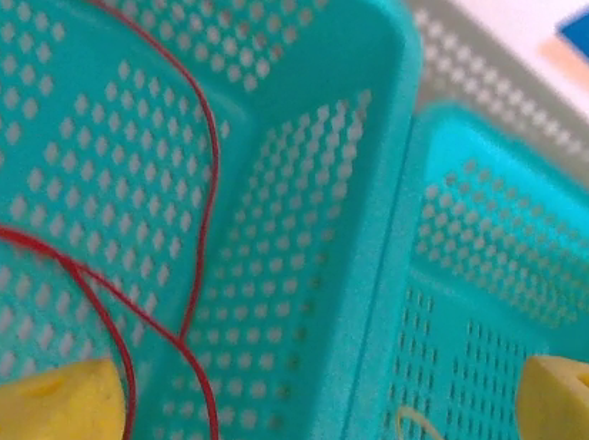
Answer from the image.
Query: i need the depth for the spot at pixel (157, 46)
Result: 0.288 m
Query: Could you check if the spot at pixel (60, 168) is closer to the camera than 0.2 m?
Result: no
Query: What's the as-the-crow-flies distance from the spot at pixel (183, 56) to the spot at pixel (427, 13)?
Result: 0.140 m
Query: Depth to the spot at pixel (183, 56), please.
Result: 0.301 m
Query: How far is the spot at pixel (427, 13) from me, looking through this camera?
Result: 0.312 m
